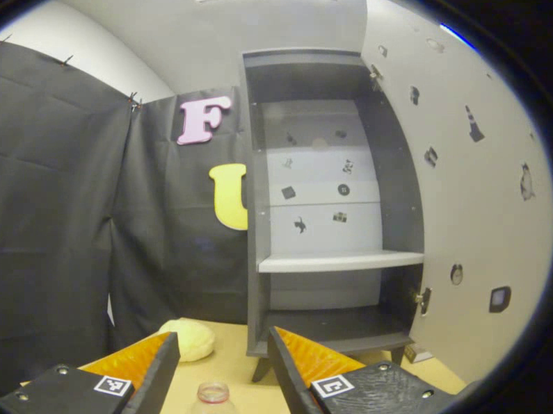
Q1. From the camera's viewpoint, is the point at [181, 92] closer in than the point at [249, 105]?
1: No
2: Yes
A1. 1

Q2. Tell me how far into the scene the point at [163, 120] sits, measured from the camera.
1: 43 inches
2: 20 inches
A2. 1

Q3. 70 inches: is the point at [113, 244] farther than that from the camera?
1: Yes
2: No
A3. 2

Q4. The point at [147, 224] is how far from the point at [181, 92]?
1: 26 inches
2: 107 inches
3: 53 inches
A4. 2

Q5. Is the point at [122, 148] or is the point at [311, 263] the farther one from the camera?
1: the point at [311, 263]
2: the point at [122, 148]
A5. 2

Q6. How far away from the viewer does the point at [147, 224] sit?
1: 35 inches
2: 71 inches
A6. 1

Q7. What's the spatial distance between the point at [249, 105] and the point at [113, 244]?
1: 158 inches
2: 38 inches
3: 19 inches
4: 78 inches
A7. 2

